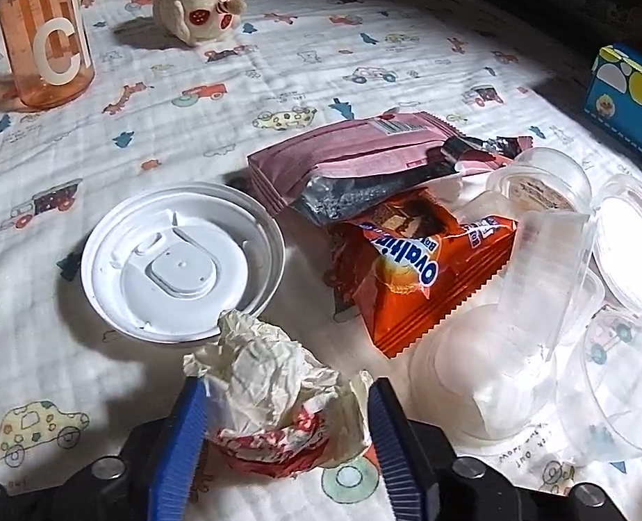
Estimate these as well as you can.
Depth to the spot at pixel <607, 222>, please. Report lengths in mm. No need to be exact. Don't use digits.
two hundred thirty-two millimetres
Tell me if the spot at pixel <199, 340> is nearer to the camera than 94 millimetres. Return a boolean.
false
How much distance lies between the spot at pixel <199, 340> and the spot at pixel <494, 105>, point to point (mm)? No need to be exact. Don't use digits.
three hundred thirty-four millimetres
